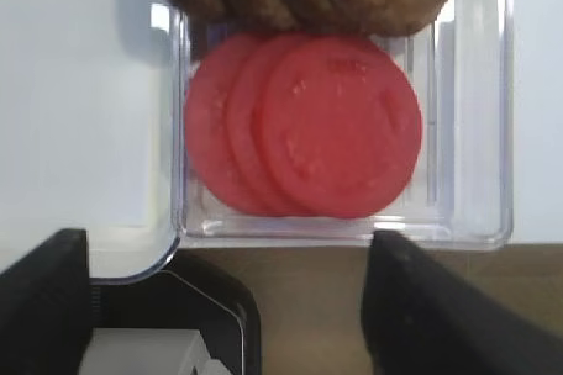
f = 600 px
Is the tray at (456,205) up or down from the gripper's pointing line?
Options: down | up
down
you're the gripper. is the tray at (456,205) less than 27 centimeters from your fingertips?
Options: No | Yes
Yes
